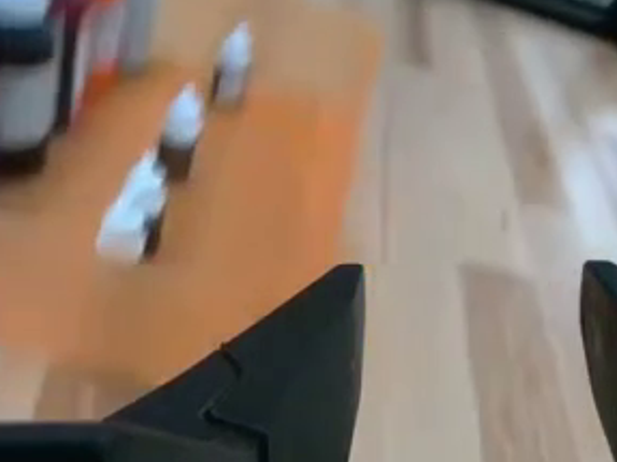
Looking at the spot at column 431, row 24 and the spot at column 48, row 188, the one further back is the spot at column 431, row 24.
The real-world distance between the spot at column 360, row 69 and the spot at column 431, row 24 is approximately 236 mm.
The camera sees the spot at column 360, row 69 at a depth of 435 mm.
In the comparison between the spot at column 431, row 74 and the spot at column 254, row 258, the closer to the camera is the spot at column 254, row 258.
